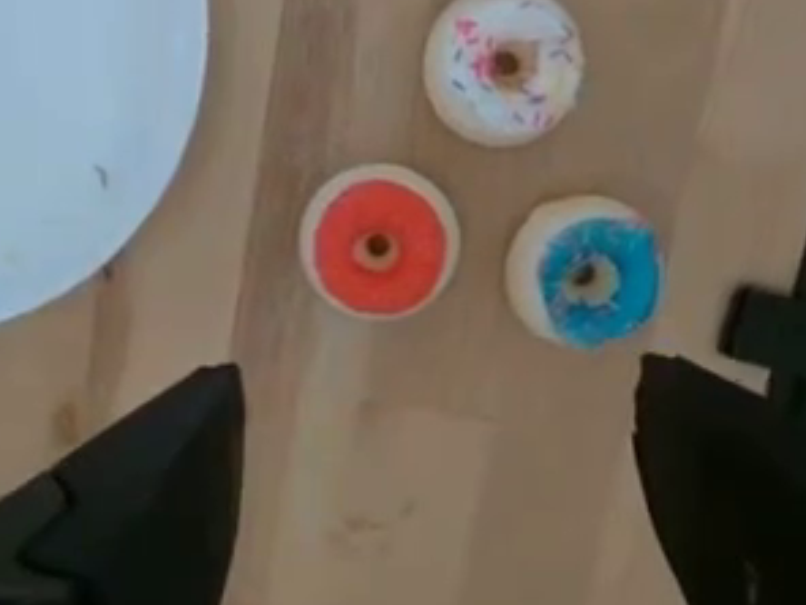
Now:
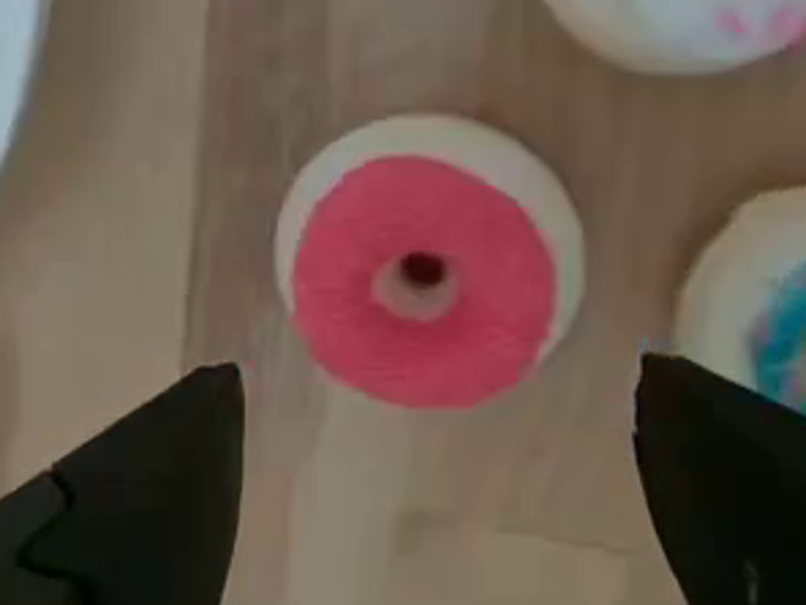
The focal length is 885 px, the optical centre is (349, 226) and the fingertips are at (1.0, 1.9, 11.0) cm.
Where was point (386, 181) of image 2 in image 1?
[363, 192]
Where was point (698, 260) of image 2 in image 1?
[515, 236]
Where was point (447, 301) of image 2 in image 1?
[391, 259]
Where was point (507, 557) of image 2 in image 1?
[424, 431]
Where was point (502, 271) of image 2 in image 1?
[419, 241]
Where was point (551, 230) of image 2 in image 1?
[444, 219]
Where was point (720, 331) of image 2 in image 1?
[525, 268]
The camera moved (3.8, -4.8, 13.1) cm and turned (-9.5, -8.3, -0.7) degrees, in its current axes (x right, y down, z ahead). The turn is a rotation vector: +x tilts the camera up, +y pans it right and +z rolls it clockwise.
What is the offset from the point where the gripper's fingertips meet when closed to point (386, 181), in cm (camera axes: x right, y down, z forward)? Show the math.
In image 1: (363, 192)
Lens distortion: small
Corrected for the turn = (363, 192) rotated by (9.5, 8.3, 0.7) degrees = (496, 42)
Disparity in y = 42 - 181 = -139 px
Pixels from centre = 42 - 226 = -184 px
Depth = (focal length · move down - pixels from centre · move ahead) / disparity = (885 · (-4.8) - (-184) · 13.1) / (-139) = (-4248 - (-2410.4)) / (-139) = -1837.6 / (-139) = 13.2 cm
Right of the camera = (x - centre x) · depth / focal length = (386 - 349) · 13.2 / 885 = 0.6 cm
Down from the camera = (y - centre y) · depth / focal length = (181 - 226) · 13.2 / 885 = -0.7 cm
From the fingertips = (right, down, depth) - fingertips = (0.6, -0.7, 13.2) - (1.0, 1.9, 11.0) = (-0.4, -2.6, 2.2) cm
Between the fingers? no
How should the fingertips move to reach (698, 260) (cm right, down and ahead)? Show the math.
In image 1: (515, 236)
Lens distortion: small
Corrected for the turn = (515, 236) rotated by (9.5, 8.3, 0.7) degrees = (656, 88)
Disparity in y = 88 - 260 = -172 px
Pixels from centre = 88 - 226 = -138 px
Depth = (focal length · move down - pixels from centre · move ahead) / disparity = (885 · (-4.8) - (-138) · 13.1) / (-172) = (-4248 - (-1807.8)) / (-172) = -2440.2 / (-172) = 14.2 cm
Right of the camera = (x - centre x) · depth / focal length = (698 - 349) · 14.2 / 885 = 5.6 cm
Down from the camera = (y - centre y) · depth / focal length = (260 - 226) · 14.2 / 885 = 0.5 cm
From the fingertips = (right, down, depth) - fingertips = (5.6, 0.5, 14.2) - (1.0, 1.9, 11.0) = (4.6, -1.4, 3.2) cm
Between the fingers? no
